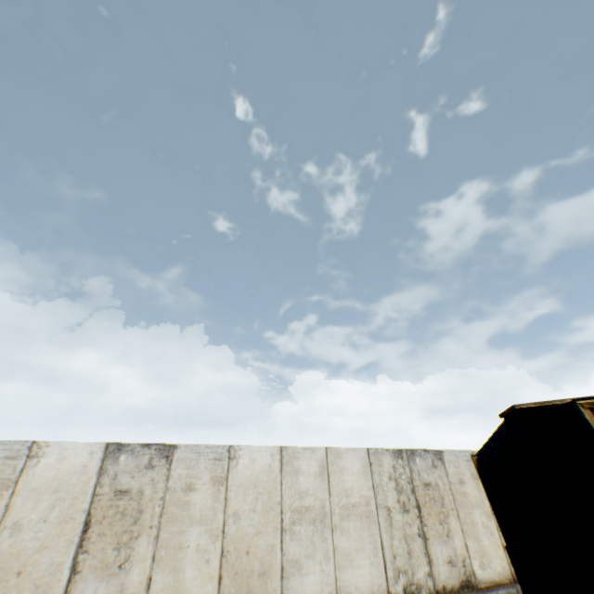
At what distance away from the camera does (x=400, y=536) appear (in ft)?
23.1

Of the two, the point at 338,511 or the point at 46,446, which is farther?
the point at 338,511

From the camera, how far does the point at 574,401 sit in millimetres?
3406

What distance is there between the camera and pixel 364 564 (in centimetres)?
648

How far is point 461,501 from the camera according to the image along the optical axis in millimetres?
8047

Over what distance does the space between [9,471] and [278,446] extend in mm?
5068

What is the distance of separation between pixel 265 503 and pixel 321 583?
1.83 m

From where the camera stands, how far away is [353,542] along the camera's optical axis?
6.62 metres

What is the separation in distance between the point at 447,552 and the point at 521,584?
3.04 metres

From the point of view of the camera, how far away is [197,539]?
5719 mm

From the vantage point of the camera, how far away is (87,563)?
5.05 meters

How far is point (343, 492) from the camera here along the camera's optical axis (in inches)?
280

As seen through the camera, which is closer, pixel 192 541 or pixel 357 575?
pixel 192 541

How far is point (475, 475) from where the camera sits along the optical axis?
8625 mm

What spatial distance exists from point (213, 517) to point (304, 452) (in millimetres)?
2359

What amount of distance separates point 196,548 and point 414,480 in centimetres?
552

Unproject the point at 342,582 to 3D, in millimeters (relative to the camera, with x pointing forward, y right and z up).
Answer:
(6176, 955, -5935)

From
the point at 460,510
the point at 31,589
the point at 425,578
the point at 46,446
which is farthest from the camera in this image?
the point at 460,510

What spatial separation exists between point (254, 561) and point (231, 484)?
4.70 ft

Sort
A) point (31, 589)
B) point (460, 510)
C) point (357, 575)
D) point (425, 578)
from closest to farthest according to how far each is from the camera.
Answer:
point (31, 589) < point (357, 575) < point (425, 578) < point (460, 510)

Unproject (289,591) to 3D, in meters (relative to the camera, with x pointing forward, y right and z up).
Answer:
(5.79, -0.15, -5.75)

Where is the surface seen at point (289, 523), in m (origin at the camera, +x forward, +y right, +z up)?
(6.38, -0.17, -4.88)

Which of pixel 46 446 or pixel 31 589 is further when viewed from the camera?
pixel 46 446
